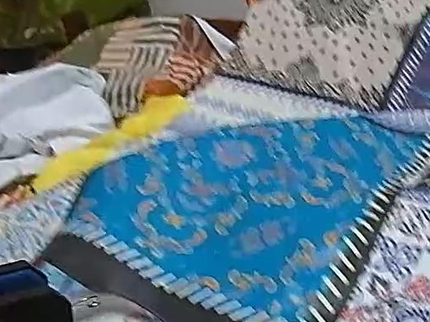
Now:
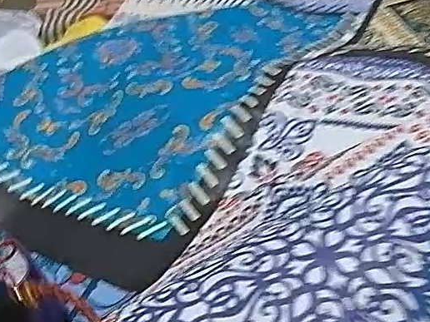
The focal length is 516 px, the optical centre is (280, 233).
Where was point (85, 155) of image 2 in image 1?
[213, 253]
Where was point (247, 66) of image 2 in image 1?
[355, 188]
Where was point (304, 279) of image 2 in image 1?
out of view
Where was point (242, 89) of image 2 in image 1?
[356, 211]
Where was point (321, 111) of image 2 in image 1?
[425, 240]
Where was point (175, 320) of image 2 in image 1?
out of view
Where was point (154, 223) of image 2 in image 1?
out of view
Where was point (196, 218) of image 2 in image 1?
out of view
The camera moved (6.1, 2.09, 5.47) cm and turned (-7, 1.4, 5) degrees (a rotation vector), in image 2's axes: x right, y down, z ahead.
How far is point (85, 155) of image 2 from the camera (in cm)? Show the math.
Same point in image 1: (213, 253)
Lens distortion: too large to triangulate
Estimated depth ≈ 28.3 cm
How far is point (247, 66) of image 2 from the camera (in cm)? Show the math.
Same point in image 1: (355, 188)
Lens distortion: too large to triangulate
Estimated depth ≈ 30.2 cm
